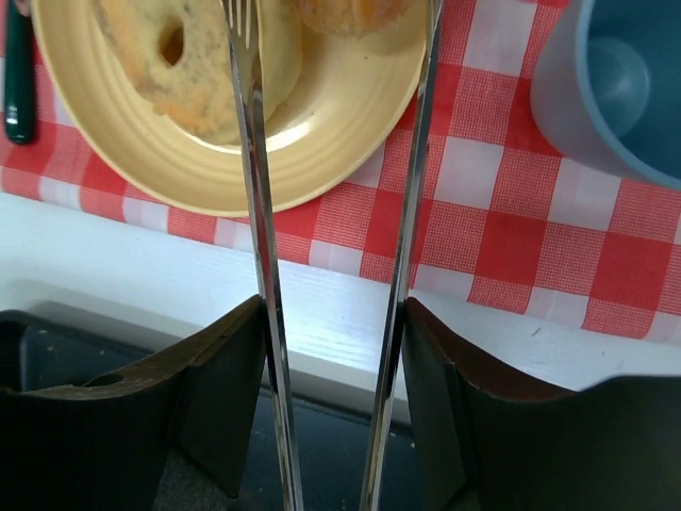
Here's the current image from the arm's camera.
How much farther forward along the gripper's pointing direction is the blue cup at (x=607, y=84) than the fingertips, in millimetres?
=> approx. 104 millimetres
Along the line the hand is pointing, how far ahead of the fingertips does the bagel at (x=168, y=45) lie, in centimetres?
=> approx. 11.4 centimetres
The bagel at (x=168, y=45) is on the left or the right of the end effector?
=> left
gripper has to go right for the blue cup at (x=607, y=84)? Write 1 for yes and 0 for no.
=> 1
